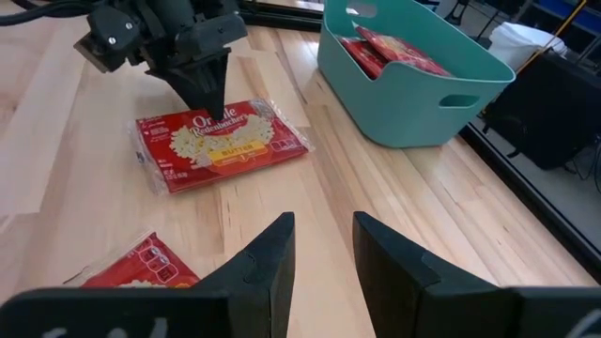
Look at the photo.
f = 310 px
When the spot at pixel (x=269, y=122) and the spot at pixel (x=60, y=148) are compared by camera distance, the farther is the spot at pixel (x=269, y=122).
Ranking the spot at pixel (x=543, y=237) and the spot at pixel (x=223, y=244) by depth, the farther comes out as the spot at pixel (x=543, y=237).
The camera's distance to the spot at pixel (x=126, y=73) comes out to 39 cm.
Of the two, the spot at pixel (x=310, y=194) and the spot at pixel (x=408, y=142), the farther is the spot at pixel (x=408, y=142).
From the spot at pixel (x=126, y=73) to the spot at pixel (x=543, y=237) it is 56 cm.
